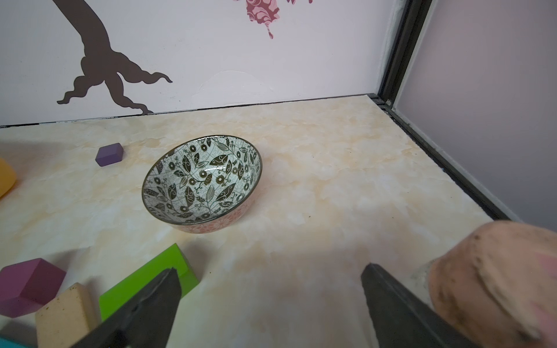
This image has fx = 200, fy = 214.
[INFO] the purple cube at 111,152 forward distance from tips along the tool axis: 220mm
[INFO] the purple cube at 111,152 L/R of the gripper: Left
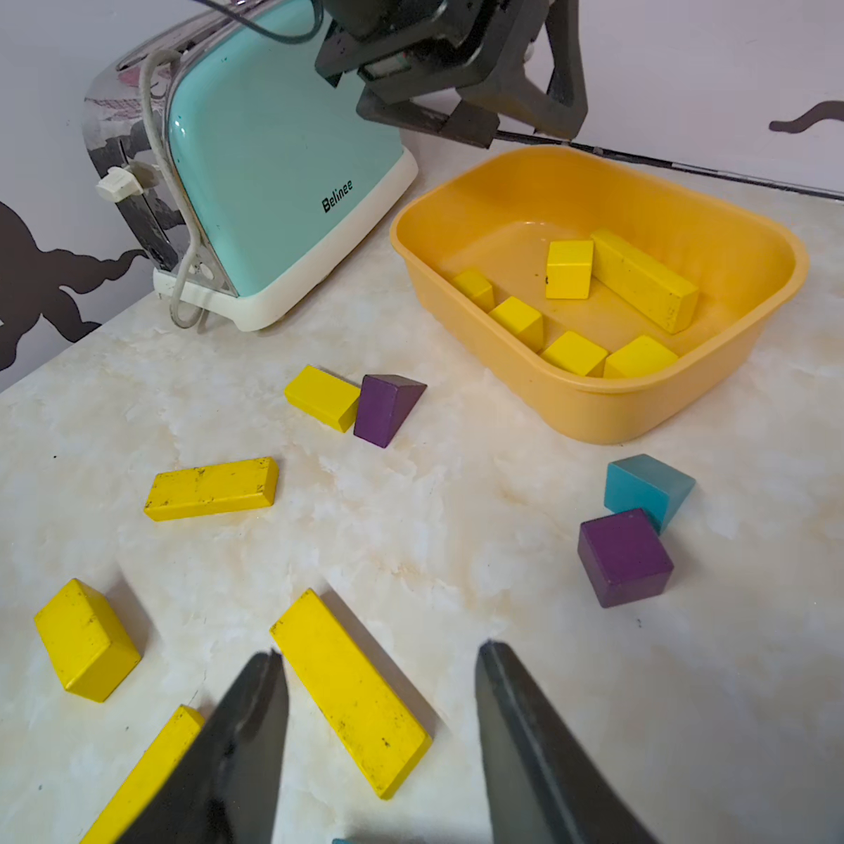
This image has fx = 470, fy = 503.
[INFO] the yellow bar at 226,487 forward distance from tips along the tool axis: 199mm
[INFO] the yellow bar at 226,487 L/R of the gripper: Left
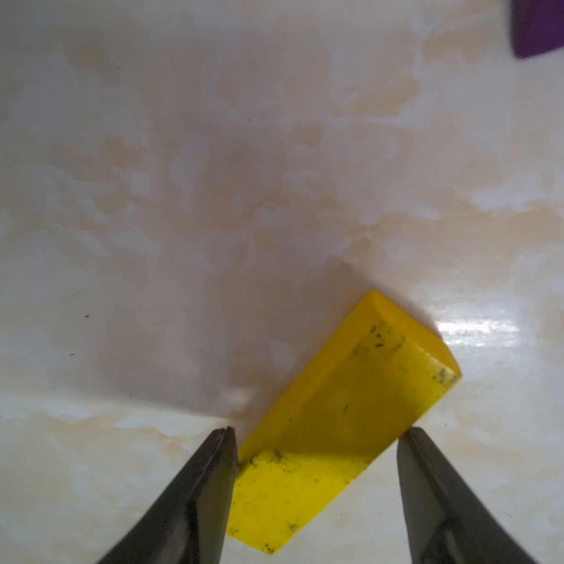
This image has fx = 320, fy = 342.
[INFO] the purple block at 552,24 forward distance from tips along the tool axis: 12mm
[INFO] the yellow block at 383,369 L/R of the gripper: Right
